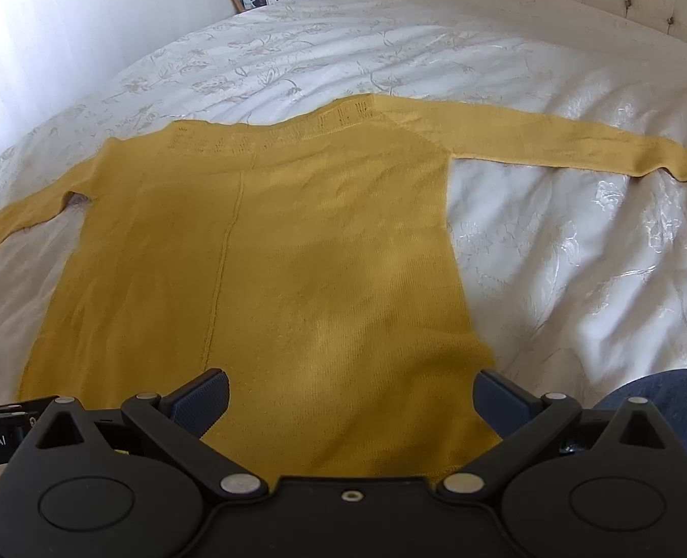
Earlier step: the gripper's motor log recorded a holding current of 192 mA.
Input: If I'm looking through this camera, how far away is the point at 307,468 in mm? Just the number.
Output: 197
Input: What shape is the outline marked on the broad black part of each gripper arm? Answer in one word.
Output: Oval
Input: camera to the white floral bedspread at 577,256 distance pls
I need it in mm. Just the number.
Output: 274
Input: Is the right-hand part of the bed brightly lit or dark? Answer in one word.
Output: Bright
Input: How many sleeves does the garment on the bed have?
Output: The garment has two sleeves.
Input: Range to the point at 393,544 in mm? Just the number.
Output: 43
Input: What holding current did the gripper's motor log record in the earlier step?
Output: The log recorded a holding current of 192 mA.
